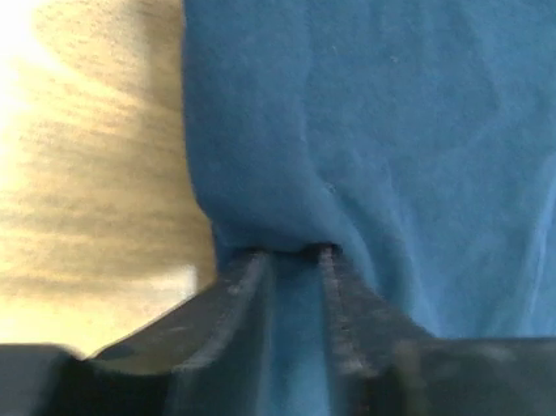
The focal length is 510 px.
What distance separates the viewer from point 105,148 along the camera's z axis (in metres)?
0.130

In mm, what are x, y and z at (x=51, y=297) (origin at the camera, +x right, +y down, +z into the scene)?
(-61, 24, 143)

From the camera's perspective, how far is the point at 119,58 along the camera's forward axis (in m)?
0.122

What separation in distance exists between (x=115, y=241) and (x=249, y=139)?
46mm

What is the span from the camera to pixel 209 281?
112mm

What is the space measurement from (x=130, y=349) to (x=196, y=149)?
65 millimetres

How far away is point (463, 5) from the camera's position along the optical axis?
155 mm

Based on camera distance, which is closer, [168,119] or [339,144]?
[168,119]

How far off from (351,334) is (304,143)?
72mm

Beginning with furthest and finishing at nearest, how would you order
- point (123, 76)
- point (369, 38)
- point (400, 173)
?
point (400, 173) > point (369, 38) > point (123, 76)

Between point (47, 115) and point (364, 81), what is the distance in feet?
0.281

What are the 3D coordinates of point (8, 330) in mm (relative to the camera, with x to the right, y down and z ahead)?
(-72, 33, 143)

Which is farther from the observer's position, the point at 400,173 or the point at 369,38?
the point at 400,173

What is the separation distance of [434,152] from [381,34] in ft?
0.151

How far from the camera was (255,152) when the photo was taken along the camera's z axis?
13.8 centimetres

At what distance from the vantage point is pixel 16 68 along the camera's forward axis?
0.382 feet

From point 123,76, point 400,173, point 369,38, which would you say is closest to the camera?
point 123,76

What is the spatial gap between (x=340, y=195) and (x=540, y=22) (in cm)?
9.7

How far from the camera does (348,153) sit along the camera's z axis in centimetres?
15.4

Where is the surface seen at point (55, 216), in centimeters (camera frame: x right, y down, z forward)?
(-5.6, 0.2, 13.3)

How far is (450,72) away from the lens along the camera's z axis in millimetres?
162

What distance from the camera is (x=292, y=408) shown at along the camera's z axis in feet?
0.576

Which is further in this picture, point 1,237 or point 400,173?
point 400,173
